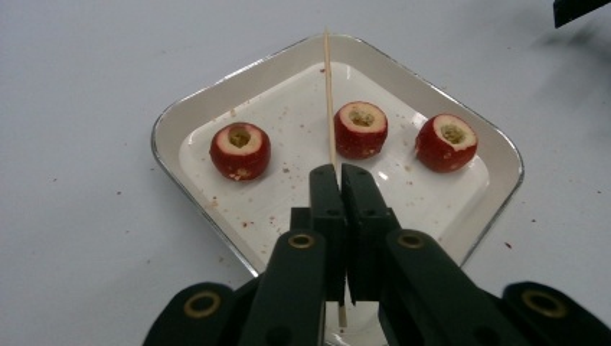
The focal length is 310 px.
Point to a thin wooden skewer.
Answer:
(329,101)

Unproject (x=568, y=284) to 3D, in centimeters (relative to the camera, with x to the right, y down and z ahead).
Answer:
(12.5, 5.3, 14.6)

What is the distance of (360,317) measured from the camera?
0.118 m

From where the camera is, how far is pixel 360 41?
206 millimetres

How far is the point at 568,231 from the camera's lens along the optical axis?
162mm

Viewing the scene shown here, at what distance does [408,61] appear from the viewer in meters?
0.234

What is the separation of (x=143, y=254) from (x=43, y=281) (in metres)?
0.038

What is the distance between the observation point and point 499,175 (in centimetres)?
17.0

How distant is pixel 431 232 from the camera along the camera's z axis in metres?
0.151

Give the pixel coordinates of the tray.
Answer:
[497,149]

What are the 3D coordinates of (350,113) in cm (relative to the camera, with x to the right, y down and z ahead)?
(2.5, -3.1, 16.6)

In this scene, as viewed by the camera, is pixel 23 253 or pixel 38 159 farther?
pixel 38 159

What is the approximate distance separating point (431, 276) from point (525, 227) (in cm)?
13.9

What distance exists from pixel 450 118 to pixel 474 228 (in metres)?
0.059

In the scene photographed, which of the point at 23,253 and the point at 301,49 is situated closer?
the point at 23,253

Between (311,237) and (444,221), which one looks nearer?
(311,237)

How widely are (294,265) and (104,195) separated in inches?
5.05

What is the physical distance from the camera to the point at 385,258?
6.9cm

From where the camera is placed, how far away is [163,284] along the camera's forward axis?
0.129 meters
